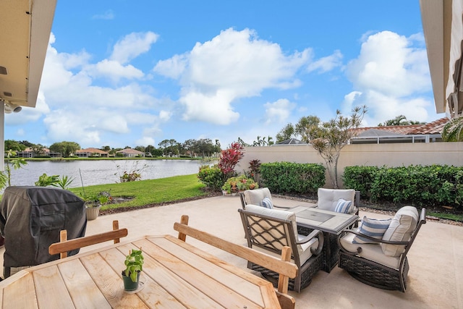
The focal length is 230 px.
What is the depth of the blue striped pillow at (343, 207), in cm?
399.4
